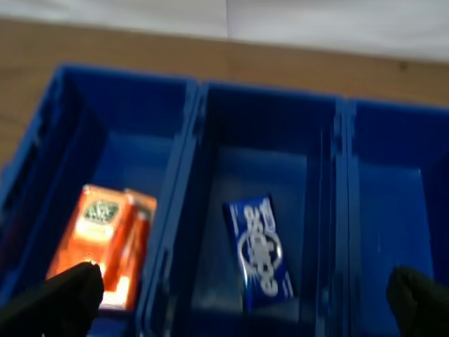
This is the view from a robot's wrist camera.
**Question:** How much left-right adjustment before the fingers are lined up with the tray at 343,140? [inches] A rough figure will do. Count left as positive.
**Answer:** -2

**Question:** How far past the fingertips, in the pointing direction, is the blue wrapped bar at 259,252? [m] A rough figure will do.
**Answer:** 0.09

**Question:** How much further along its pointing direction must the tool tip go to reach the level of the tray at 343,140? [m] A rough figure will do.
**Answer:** 0.11

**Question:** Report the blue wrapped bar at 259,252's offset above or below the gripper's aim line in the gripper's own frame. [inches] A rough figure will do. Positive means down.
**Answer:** 3

